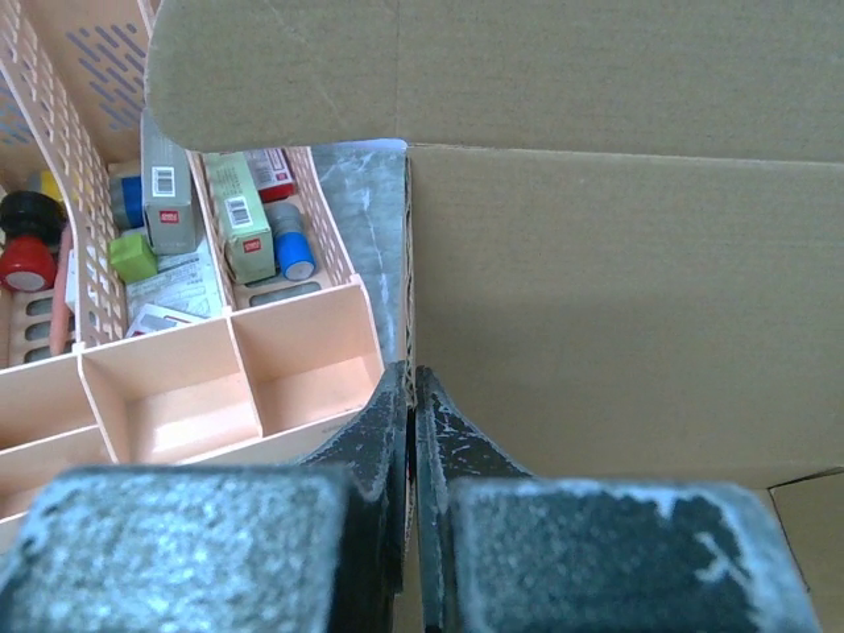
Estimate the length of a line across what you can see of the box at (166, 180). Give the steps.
Physical size ≈ 3.3 cm
Edges: (143, 182), (190, 179)
Size in pixels = √((190 − 143)² + (182 − 179)²) = 47 px
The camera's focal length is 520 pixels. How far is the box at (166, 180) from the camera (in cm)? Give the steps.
Distance from the camera = focal length × physical size / size in pixels = 520 × 3.3 / 47 = 36.5 cm
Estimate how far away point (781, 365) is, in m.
0.22
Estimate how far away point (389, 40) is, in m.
0.12
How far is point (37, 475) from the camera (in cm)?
29.7
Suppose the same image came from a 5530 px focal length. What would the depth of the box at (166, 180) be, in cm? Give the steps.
Distance from the camera = focal length × physical size / size in pixels = 5530 × 3.3 / 47 = 388.3 cm
